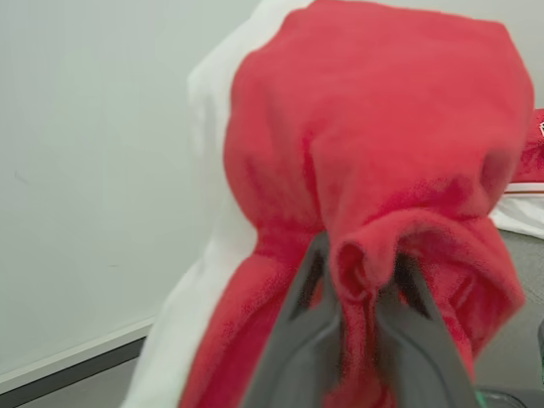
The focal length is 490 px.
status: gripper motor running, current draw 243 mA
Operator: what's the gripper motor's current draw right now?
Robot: the gripper motor is drawing 243 mA.
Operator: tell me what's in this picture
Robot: a gripper is holding up a bunched red and white cloth near a pale wall or panel, with another bit of red and white fabric at the right edge.
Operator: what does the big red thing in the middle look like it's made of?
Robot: it looks like soft, fuzzy fabric.
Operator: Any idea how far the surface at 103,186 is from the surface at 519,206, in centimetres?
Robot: 56.3 cm.
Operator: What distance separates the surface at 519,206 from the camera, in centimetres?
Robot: 54.0 cm.
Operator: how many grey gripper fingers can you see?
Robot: there are two grey gripper fingers.
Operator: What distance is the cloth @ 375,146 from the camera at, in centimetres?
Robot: 9.5 cm.
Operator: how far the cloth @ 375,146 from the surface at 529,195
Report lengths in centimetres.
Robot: 52.2 cm.
